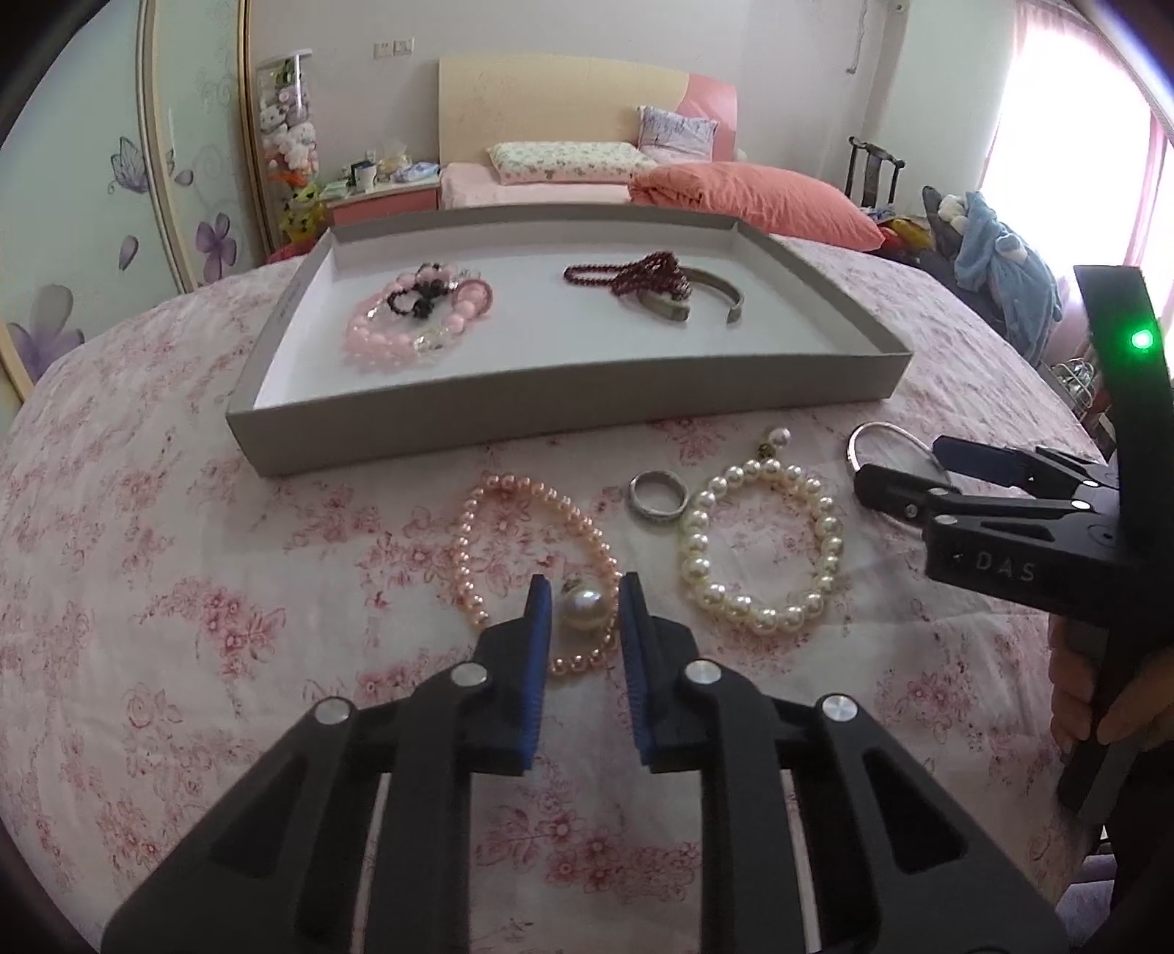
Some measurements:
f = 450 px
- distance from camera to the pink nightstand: 140.1 cm
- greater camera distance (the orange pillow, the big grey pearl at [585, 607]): The orange pillow
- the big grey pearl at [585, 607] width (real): 1.3 cm
